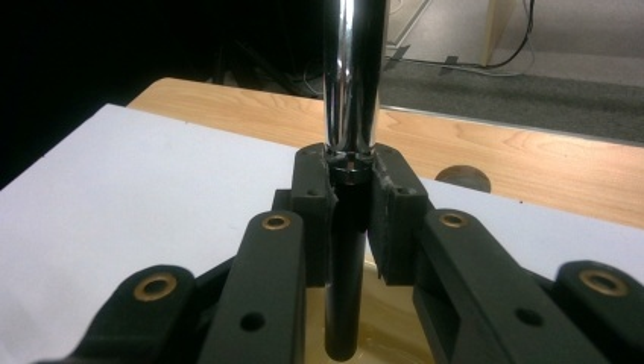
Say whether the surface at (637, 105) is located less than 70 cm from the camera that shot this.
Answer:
Nope
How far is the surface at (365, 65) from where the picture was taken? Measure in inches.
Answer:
Maybe 3.3 in.
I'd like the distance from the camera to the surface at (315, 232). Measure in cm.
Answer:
It's about 8.1 cm away.
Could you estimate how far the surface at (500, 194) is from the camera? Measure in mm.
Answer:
About 290 mm.
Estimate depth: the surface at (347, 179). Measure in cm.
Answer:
9.5 cm.
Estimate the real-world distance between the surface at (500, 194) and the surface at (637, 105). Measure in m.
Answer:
It comes to 1.200 m.
